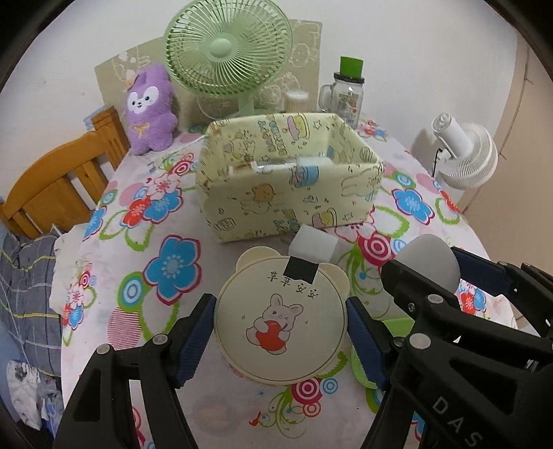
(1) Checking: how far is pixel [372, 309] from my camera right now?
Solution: 0.205 metres.
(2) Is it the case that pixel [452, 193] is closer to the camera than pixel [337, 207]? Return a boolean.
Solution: False
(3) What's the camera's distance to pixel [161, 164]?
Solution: 0.379 metres.
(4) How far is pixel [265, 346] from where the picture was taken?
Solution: 0.101 metres.
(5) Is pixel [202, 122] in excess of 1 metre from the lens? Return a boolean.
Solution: False
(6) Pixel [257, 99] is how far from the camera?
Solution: 0.478 metres.
